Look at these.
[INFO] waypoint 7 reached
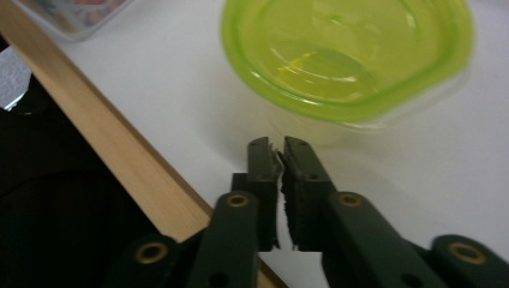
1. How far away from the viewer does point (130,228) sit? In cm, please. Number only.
20.8
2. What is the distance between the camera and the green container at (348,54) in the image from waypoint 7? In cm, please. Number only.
18.4
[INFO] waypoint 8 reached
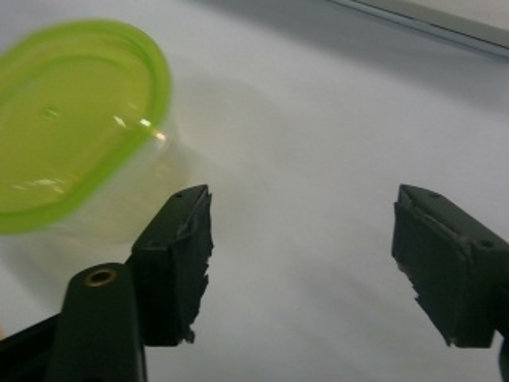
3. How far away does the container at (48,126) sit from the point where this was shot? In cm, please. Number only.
15.0
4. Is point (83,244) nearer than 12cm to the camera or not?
no
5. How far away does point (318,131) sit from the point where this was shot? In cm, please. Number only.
18.9
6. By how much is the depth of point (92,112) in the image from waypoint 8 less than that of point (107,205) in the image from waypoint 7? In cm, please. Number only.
5.3
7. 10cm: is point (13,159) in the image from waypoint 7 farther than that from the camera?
yes
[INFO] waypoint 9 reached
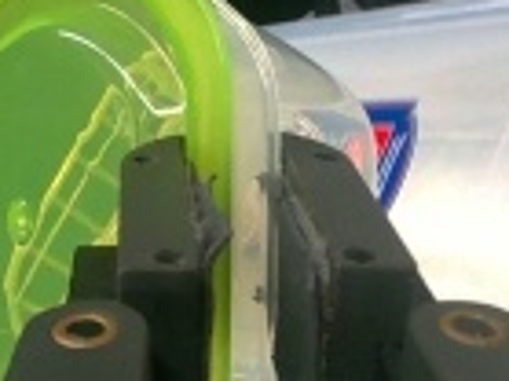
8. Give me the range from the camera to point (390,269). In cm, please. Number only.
8.0
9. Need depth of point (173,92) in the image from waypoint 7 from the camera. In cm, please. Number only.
19.5
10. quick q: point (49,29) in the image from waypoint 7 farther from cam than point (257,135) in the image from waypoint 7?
yes
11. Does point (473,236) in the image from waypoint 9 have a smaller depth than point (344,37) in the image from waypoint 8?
yes
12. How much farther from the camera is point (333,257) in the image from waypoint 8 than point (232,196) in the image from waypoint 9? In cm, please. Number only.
4.5
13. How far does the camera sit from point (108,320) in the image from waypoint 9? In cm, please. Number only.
7.4
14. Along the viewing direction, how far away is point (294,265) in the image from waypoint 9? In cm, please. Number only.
9.0
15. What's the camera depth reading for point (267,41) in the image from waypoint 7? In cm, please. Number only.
19.1
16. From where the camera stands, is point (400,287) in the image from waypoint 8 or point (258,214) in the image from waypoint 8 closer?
point (400,287) in the image from waypoint 8
